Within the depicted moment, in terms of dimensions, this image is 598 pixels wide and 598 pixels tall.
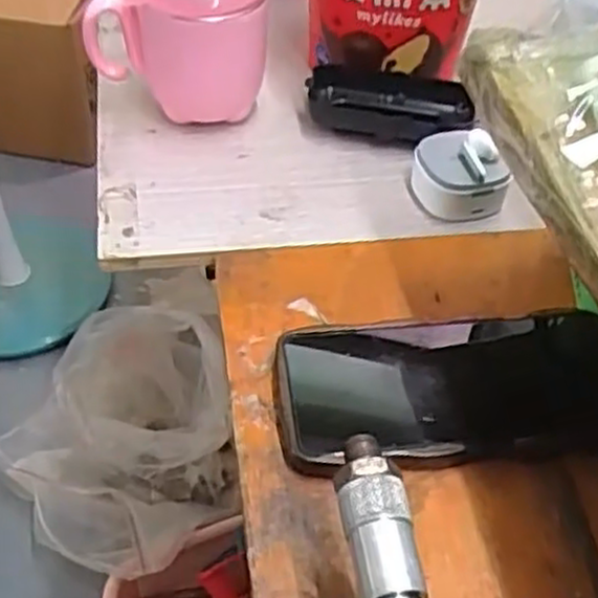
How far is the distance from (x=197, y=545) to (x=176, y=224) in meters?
0.656

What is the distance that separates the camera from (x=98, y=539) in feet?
3.438

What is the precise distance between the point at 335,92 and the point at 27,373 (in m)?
0.923

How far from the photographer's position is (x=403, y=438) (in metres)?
0.358

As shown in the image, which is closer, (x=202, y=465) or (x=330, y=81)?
(x=330, y=81)

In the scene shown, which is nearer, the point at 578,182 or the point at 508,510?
the point at 578,182

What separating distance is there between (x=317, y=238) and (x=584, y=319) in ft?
0.501

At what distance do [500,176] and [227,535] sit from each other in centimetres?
69.5

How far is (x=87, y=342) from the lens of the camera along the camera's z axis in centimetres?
99.2

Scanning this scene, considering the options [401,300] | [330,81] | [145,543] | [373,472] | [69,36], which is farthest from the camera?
[69,36]

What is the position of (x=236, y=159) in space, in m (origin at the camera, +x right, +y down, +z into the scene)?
(-0.040, -0.089, 0.517)

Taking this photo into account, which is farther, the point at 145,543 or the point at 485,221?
the point at 145,543

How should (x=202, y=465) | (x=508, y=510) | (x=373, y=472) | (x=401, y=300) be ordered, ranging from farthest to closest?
(x=202, y=465) → (x=401, y=300) → (x=508, y=510) → (x=373, y=472)

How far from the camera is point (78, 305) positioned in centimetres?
151.0

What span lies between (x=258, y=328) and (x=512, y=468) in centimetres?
14.5

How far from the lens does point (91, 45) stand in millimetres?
501

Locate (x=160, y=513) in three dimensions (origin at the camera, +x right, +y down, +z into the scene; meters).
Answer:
(-0.185, 0.287, 1.063)

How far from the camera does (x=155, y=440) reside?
102.4 cm

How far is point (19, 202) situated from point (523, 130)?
1.452 meters

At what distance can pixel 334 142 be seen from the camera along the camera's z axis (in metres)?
0.534

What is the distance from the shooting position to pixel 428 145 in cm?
49.5

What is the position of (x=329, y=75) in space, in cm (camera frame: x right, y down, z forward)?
(2.0, -14.9, 54.7)

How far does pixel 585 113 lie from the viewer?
0.996 feet
